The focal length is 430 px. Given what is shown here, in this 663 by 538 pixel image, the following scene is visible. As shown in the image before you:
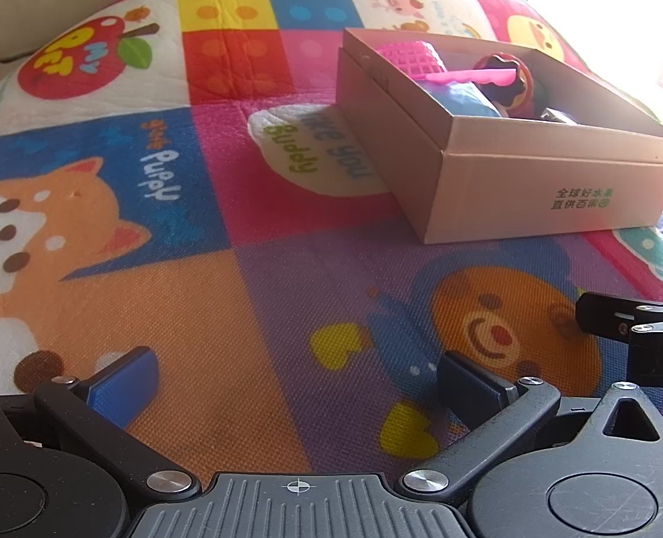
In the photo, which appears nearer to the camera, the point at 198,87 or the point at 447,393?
the point at 447,393

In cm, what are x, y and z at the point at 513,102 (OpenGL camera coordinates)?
(14.2, 12.5, -29.6)

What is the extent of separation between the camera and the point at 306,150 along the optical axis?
284mm

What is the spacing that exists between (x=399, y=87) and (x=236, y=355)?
160 mm

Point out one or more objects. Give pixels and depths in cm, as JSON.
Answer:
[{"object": "puppy panel", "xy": [44, 227], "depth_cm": 20.6}]

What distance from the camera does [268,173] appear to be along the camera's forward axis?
0.847ft

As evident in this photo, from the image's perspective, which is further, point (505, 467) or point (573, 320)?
point (573, 320)

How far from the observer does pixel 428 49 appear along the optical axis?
294 millimetres

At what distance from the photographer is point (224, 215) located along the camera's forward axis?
224mm

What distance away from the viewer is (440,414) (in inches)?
5.68

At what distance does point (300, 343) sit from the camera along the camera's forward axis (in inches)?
6.51

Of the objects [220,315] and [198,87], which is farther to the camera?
[198,87]

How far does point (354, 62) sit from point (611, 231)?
0.698ft

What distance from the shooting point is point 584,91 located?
29.8 centimetres

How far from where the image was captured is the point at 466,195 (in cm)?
19.7

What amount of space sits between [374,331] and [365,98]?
16.9 centimetres

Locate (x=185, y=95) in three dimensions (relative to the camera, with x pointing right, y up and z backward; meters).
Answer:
(-0.124, 0.149, -0.337)

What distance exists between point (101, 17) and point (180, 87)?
150 mm
